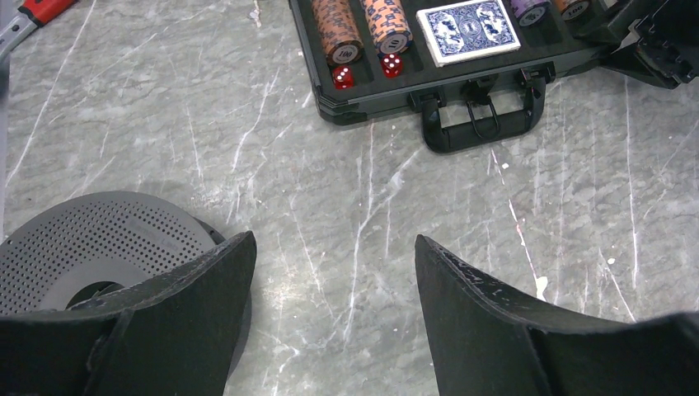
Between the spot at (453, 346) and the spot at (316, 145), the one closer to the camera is the spot at (453, 346).
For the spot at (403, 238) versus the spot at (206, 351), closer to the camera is the spot at (206, 351).
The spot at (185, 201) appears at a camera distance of 36.0 cm.
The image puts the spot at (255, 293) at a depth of 33.9 cm.
